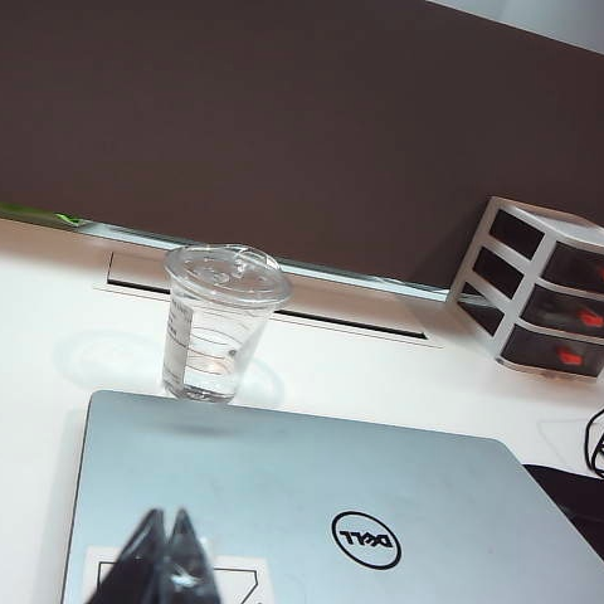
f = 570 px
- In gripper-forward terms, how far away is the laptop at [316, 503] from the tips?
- Something like 175 millimetres.
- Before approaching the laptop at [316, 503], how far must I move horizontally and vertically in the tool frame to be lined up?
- You'd move 62 millimetres right and 188 millimetres down.
